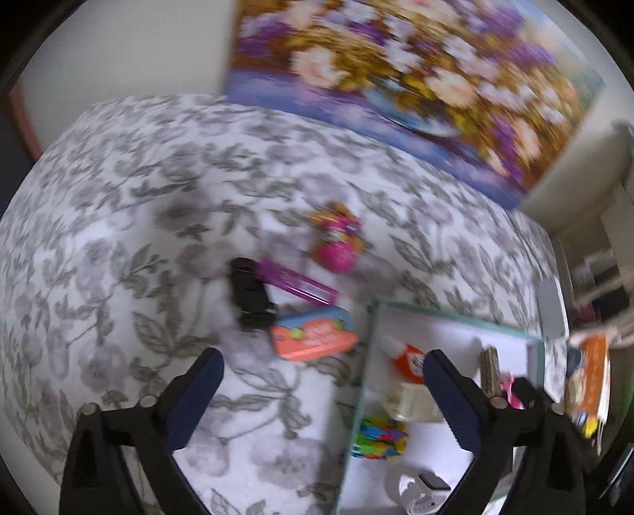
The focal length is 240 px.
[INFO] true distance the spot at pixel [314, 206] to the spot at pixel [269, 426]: 0.228 metres
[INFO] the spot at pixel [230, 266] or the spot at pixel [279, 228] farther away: the spot at pixel [279, 228]
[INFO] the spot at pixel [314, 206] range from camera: 0.266 metres
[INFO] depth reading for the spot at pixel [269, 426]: 0.177 metres
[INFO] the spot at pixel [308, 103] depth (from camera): 0.314 metres
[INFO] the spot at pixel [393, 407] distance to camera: 0.165 metres
